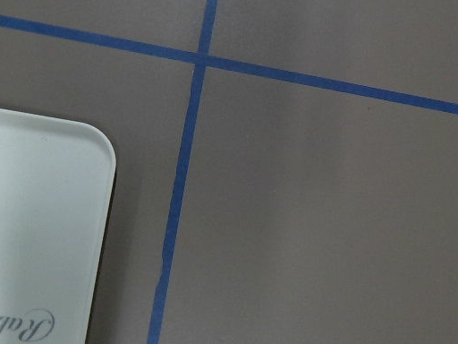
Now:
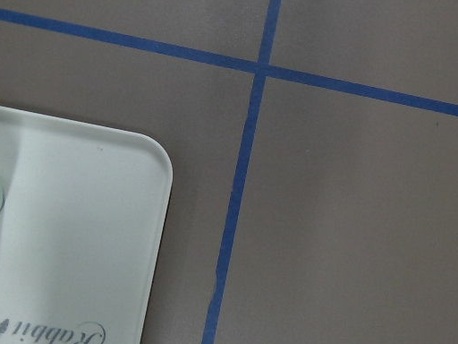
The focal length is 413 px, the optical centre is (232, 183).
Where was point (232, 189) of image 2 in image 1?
[175, 175]
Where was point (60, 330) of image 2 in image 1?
[8, 318]
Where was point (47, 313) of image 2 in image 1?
out of view
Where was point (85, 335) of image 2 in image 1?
[34, 322]
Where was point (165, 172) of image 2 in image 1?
[110, 160]
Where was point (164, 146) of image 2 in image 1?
[107, 135]
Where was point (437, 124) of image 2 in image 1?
[371, 108]
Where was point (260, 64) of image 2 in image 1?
[200, 54]
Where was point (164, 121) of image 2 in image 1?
[107, 111]
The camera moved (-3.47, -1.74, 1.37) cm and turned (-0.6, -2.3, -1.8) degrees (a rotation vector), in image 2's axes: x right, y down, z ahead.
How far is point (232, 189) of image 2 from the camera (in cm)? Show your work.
In image 1: (175, 175)
Lens distortion: small
Corrected for the turn = (175, 175) rotated by (0.6, 2.3, 1.8) degrees = (192, 169)
Parallax in x = 192 - 232 = -40 px
Pixels from centre = 192 - 232 = -40 px
Depth = (focal length · move right - pixels from centre · move ahead) / parallax = (413 · (-3.47) - (-40) · 1.37) / (-40) = (-1433.11 - (-54.8)) / (-40) = -1378.31 / (-40) = 34.5 cm
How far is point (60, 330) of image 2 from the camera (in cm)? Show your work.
In image 1: (8, 318)
Lens distortion: small
Corrected for the turn = (8, 318) rotated by (0.6, 2.3, 1.8) degrees = (26, 304)
Parallax in x = 26 - 60 = -34 px
Pixels from centre = 26 - 232 = -206 px
Depth = (focal length · move right - pixels from centre · move ahead) / parallax = (413 · (-3.47) - (-206) · 1.37) / (-34) = (-1433.11 - (-282.22)) / (-34) = -1150.89 / (-34) = 33.8 cm
